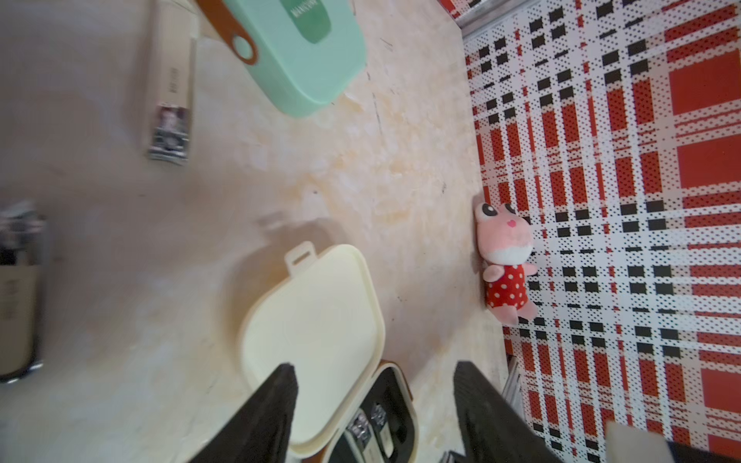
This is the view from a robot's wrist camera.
> move needed by the fingertips to reach the clipper at (x=170, y=79), gripper frame
A: left by 104 millimetres, down by 92 millimetres, forward by 88 millimetres
B: right by 104 millimetres, up by 92 millimetres, forward by 88 millimetres
C: right by 104 millimetres, down by 92 millimetres, forward by 88 millimetres
D: left by 104 millimetres, up by 92 millimetres, forward by 88 millimetres
D
> How far should the end effector advance along its axis to be level with the shut mint green case at (x=296, y=51)?
A: 239 millimetres
B: 137 millimetres
B
> Does the shut mint green case at (x=296, y=51) lie left or right of the jaws?
A: right
B: left
B
